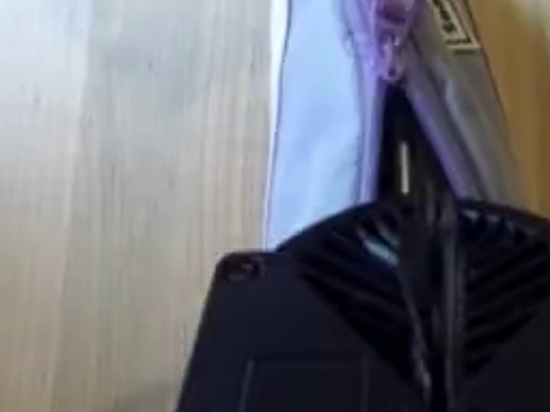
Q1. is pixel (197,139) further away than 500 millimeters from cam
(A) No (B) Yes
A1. A

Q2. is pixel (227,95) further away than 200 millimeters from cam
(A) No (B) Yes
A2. B

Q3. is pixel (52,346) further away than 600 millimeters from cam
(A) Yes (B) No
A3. B

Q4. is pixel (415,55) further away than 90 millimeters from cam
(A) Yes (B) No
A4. A

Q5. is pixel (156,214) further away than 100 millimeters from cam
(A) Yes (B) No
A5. A

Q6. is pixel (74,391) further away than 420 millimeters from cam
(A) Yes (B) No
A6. B

